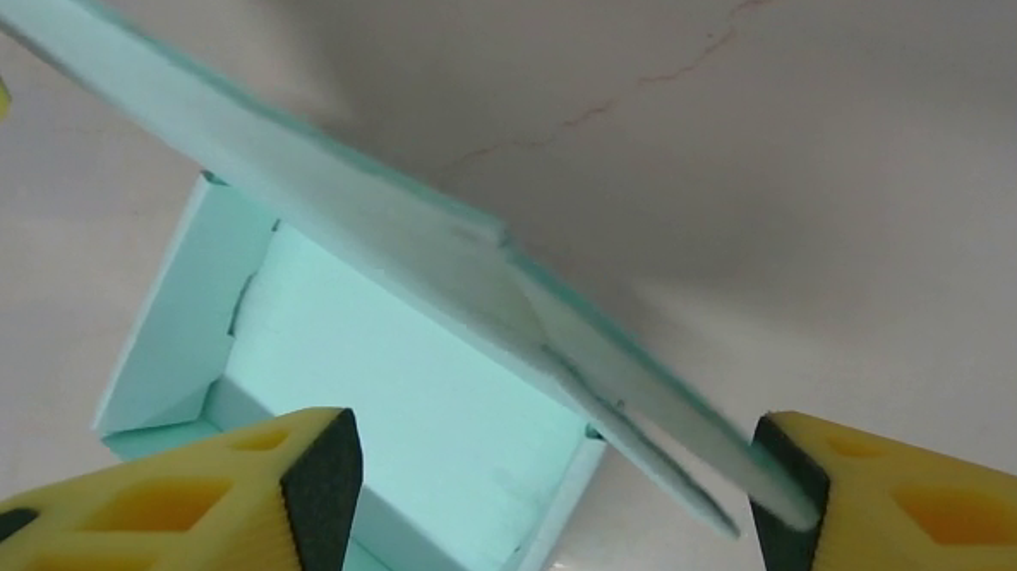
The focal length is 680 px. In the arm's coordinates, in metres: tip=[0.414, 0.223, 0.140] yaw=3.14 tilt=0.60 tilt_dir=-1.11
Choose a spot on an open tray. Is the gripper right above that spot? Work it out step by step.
Open tray: pixel (397, 460)
Where the gripper would land: (670, 333)
Gap right in the image ≈ -0.096 m
Gap up in the image ≈ -0.048 m
Image right, in the arm's axes = (cos(yaw), sin(yaw)) = (cos(3.14), sin(3.14)) = (-1.000, 0.002)
Image up, in the arm's axes = (-sin(yaw), cos(yaw)) = (-0.002, -1.000)
Move = gap right * image right + gap up * image up = -0.096 * (-1.000, 0.002) + (-0.048) * (-0.002, -1.000) = (0.096, 0.048) m
Target = tip + move = (0.414, 0.223) + (0.096, 0.048) = (0.510, 0.271) m
Length of the move = sqrt(0.096^2 + 0.048^2) = 0.107 m
Lined up (within 0.02 m)? 0.107 >= 0.02, so no
